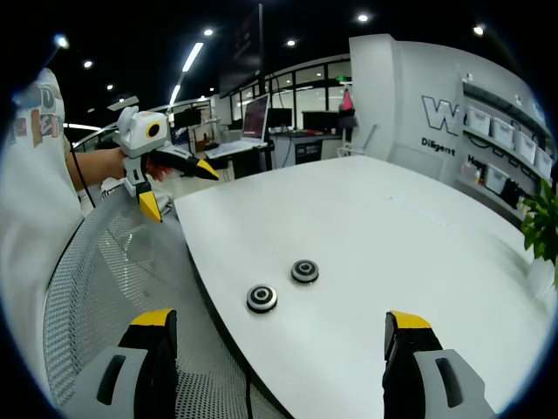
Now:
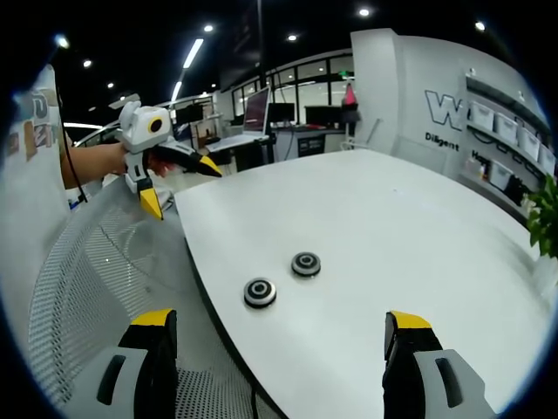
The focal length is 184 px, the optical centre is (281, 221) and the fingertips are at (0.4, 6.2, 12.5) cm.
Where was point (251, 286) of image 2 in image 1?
[253, 292]
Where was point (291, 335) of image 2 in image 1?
[292, 339]
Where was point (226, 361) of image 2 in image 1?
[227, 362]
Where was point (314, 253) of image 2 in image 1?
[312, 261]
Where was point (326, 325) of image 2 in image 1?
[325, 329]
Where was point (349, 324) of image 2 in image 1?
[347, 328]
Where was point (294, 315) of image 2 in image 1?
[294, 320]
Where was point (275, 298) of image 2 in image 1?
[276, 303]
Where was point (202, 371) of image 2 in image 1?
[203, 373]
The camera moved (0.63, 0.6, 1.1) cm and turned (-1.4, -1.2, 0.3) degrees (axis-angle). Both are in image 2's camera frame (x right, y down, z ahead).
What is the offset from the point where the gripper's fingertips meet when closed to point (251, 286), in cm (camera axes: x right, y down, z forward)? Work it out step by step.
Same point in image 1: (253, 292)
Lens distortion: small
Without the rotation = (253, 292) rotated by (1.4, 1.2, -0.3) degrees = (258, 287)
Parallax in x = 258 − 251 = 7 px, too small to triangulate
Depth ≈ 22.7 cm
Right of the camera ≈ -3.9 cm
Down from the camera ≈ 8.5 cm
From the fingertips = (right, down, depth) − fingertips = (-3.9, 8.5, 22.7) − (0.4, 6.2, 12.5) = (-4.3, 2.3, 10.2) cm
Between the fingers? no
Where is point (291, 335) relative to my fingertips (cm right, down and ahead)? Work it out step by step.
Same point in image 1: (292, 339)
Lens distortion: too large to triangulate
Depth ≈ 18.3 cm
Right of the camera ≈ 1.2 cm
Down from the camera ≈ 13.1 cm
From the fingertips = (right, down, depth) − fingertips = (1.2, 13.1, 18.3) − (0.4, 6.2, 12.5) = (0.8, 6.9, 5.8) cm
Between the fingers? no
